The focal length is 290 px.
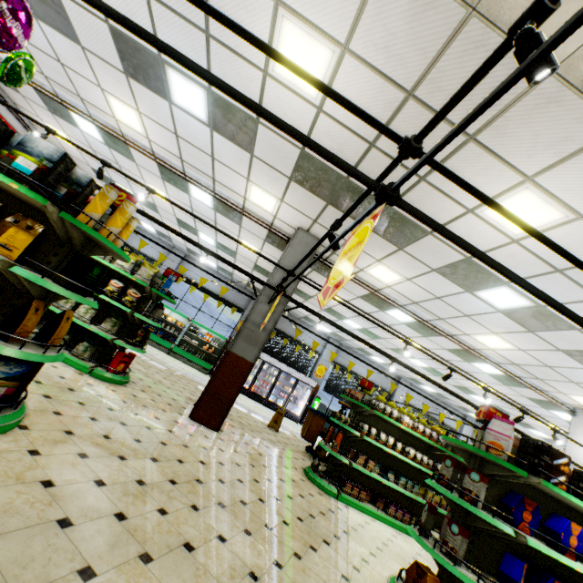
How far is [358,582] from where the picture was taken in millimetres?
3318

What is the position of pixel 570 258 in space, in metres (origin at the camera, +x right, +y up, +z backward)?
(2.11, 0.25, -2.20)

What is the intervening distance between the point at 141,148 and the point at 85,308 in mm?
4297

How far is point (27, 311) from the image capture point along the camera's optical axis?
8.41 feet

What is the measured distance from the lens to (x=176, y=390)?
7.85m

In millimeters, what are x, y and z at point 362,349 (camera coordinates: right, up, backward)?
(3905, -3200, -16125)

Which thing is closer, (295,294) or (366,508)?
(366,508)

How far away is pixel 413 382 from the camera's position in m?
17.3

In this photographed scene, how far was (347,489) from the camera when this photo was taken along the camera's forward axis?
239 inches

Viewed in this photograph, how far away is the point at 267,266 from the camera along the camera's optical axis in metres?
11.3

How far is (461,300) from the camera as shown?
673 cm

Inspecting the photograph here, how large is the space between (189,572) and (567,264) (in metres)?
5.97

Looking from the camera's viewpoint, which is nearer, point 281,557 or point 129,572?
point 129,572

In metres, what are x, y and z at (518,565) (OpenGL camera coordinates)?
(2.34, -2.82, -3.00)

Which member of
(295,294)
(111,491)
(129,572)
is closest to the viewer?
(129,572)

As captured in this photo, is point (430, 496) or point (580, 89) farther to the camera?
point (430, 496)

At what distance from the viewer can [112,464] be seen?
3033 mm

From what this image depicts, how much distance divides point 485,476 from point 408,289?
4762mm

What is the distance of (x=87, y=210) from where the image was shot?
274 centimetres

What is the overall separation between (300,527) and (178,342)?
42.2 feet

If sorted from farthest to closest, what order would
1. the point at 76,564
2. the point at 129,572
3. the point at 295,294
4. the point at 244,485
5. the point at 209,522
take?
the point at 295,294, the point at 244,485, the point at 209,522, the point at 129,572, the point at 76,564

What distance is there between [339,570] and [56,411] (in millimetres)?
3797

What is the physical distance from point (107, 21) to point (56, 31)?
168 cm
